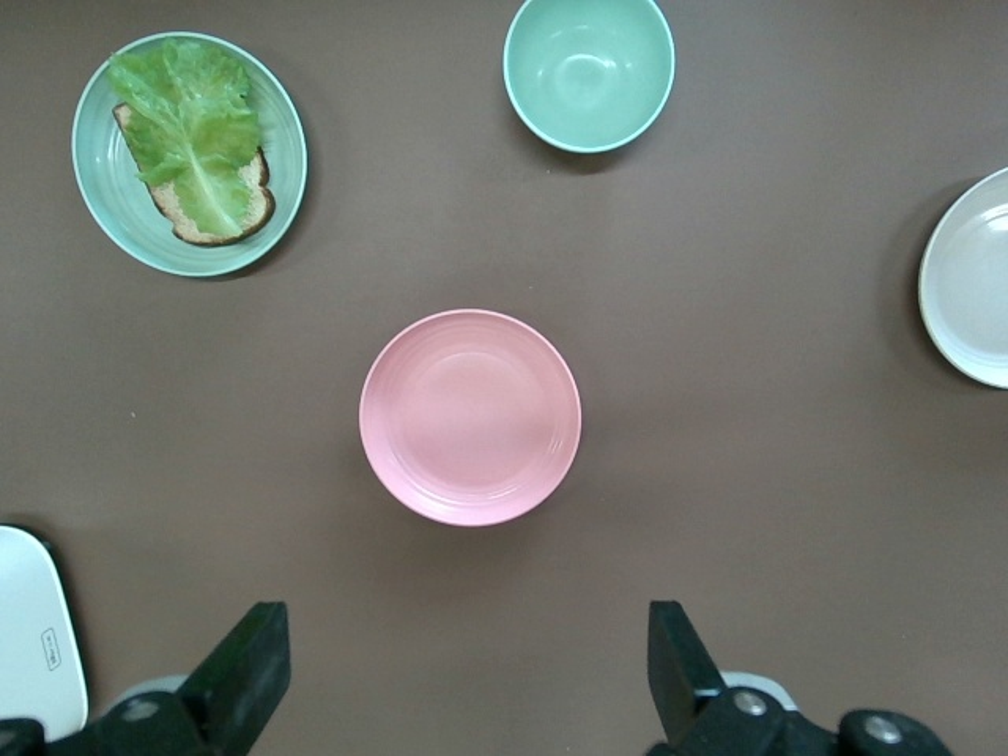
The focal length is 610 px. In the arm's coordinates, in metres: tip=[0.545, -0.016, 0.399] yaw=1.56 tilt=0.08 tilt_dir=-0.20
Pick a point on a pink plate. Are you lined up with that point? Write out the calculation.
Pink plate: at (470, 405)
Spot straight below the gripper: (504, 378)
Offset right in the picture ≈ -0.033 m
Offset up in the picture ≈ -0.025 m
Picture right, in the arm's axes = (cos(yaw), sin(yaw)) = (cos(1.56), sin(1.56)) = (0.011, 1.000)
Picture up, in the arm's axes = (-sin(yaw), cos(yaw)) = (-1.000, 0.011)
Move = offset right * picture right + offset up * picture up = -0.033 * (0.011, 1.000) + (-0.025) * (-1.000, 0.011) = (0.025, -0.033) m
Target = tip + move = (0.545, -0.016) + (0.025, -0.033) = (0.570, -0.049) m
Distance to move = sqrt(0.025^2 + (-0.033)^2) = 0.041 m
Lined up (within 0.02 m)? 0.041 >= 0.02, so no
